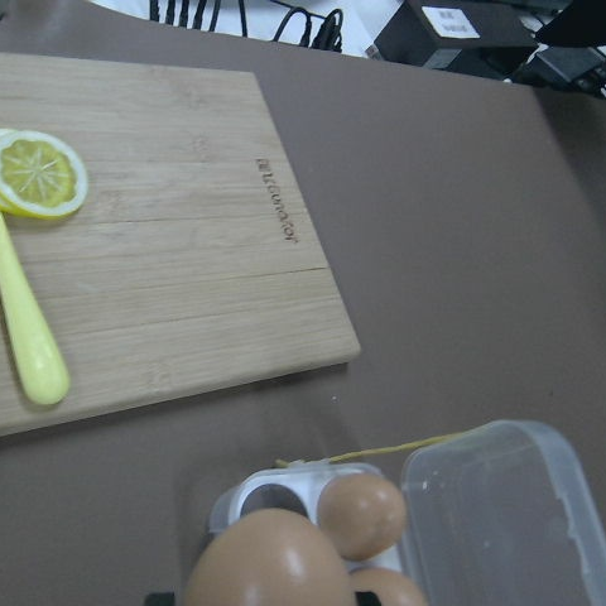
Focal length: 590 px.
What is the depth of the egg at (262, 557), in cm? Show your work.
Actual size ≈ 3.7 cm
Edges: (201, 557), (338, 557)
Apparent size = 338 - 201 = 137 px
Distance = focal length × actual size / apparent size = 590 × 3.7 / 137 = 15.9 cm
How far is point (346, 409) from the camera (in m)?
0.38
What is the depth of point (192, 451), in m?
0.33
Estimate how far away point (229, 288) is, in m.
0.37
